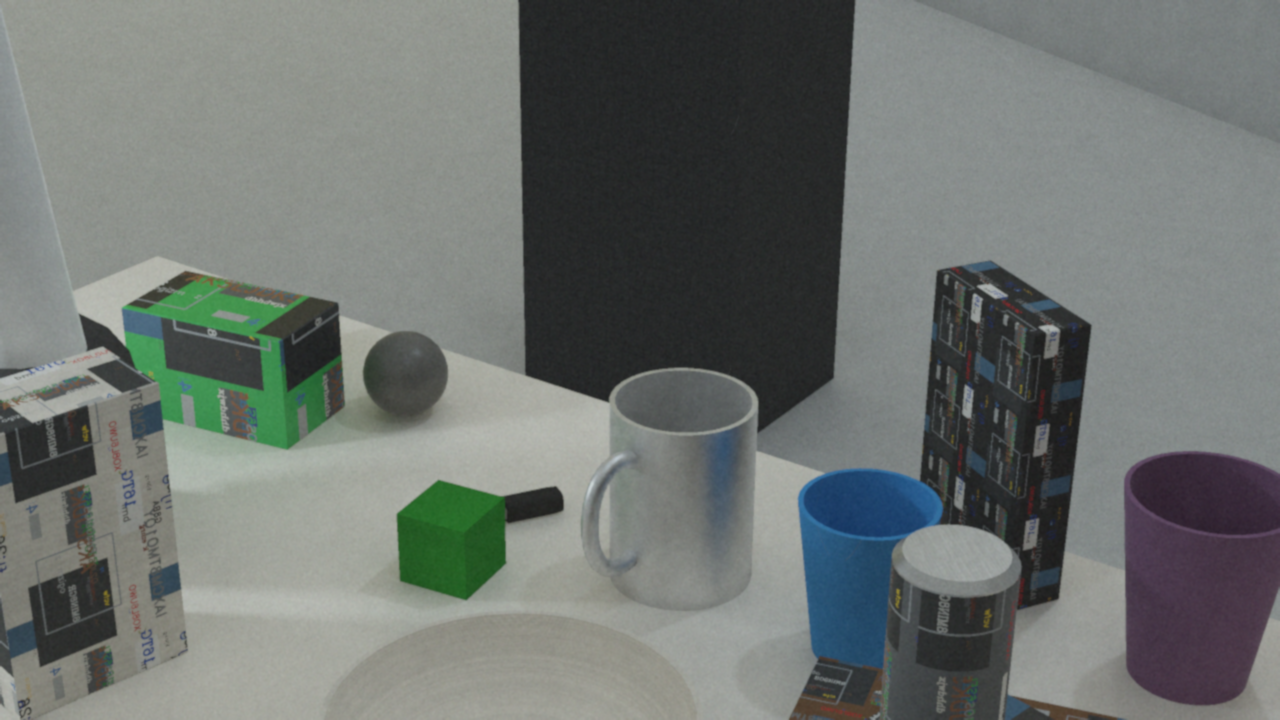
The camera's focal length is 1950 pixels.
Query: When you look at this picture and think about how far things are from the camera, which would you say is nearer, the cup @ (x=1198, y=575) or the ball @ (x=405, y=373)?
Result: Of the ball @ (x=405, y=373) and the cup @ (x=1198, y=575), the one nearer the lens is the cup.
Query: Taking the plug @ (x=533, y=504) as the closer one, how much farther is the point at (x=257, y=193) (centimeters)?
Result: The point at (x=257, y=193) is farther from the camera than the plug @ (x=533, y=504) by 269.7 cm.
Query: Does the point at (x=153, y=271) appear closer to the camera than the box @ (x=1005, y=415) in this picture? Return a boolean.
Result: False
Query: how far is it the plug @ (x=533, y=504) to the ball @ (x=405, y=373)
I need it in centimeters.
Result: The distance of the plug @ (x=533, y=504) from the ball @ (x=405, y=373) is about 15.0 cm.
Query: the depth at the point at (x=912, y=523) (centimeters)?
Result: Measured from the camera, the point at (x=912, y=523) is 104.9 cm away.
